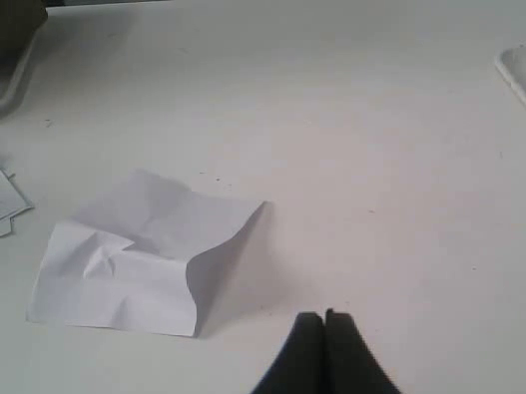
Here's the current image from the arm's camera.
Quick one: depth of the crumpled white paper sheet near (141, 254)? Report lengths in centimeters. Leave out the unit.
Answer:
28.6
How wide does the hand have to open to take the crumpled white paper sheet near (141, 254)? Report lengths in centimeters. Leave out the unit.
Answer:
10.9
